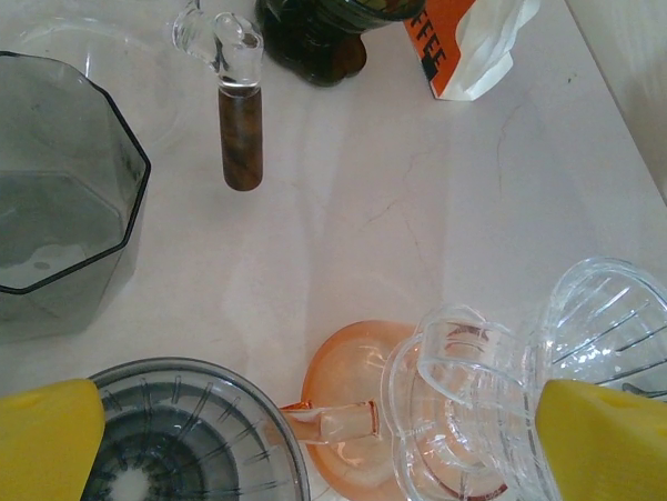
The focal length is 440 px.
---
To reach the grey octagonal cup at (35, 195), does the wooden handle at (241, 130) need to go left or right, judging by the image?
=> left
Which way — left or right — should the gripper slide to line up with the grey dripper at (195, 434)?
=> left
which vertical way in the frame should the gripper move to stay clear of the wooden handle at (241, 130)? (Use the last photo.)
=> down
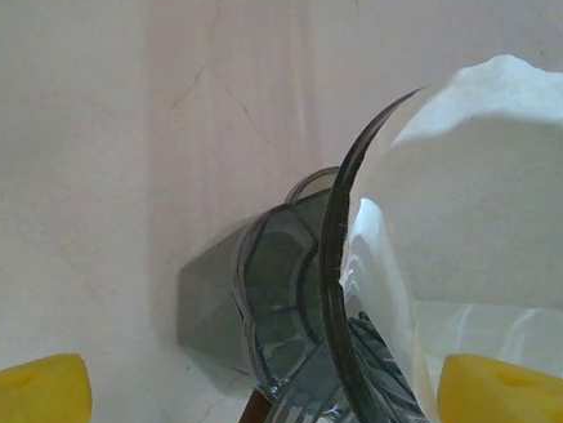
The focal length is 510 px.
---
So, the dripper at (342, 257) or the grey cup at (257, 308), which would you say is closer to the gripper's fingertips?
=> the dripper
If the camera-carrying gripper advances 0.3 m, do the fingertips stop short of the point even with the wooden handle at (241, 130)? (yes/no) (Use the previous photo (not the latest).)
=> no
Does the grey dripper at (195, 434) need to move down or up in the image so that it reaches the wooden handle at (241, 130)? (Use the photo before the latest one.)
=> up
